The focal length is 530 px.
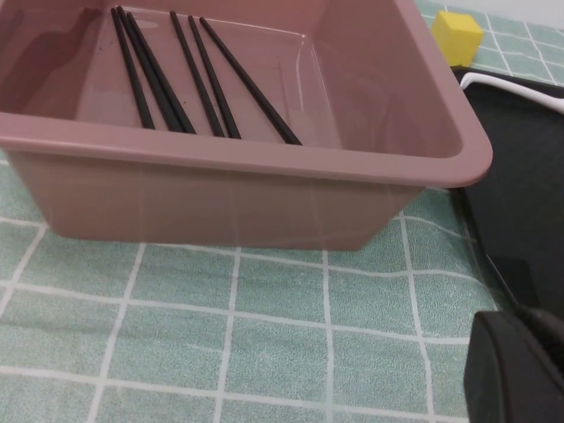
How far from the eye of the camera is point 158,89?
35.6cm

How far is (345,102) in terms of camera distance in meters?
0.372

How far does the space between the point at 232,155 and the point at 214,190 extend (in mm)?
33

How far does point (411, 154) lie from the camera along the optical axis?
28.2cm

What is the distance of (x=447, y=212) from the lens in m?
0.337

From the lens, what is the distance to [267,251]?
28.2 cm

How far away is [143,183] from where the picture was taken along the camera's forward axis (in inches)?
8.63

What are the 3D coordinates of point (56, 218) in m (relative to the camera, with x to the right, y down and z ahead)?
(-0.101, 0.003, 0.244)

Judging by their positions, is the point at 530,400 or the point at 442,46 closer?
the point at 530,400

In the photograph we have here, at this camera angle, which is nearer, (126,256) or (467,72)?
(126,256)

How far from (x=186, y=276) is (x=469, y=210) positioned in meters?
0.173

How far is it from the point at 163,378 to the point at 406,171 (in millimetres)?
132

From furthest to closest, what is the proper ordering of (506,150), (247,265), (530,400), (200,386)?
(506,150)
(247,265)
(200,386)
(530,400)

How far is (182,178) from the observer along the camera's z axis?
8.57 inches

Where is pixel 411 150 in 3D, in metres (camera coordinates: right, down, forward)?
(0.070, -0.033, 0.282)

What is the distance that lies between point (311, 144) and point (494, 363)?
27.1 centimetres

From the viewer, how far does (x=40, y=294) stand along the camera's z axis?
23.7 cm

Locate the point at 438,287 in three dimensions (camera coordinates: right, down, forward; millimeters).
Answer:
(86, 42, 289)

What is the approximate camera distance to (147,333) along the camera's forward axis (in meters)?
0.234

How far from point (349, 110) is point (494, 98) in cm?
17.1

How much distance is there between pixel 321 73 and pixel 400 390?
268 mm

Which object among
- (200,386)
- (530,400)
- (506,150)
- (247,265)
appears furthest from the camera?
(506,150)

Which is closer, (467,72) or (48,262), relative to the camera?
(48,262)
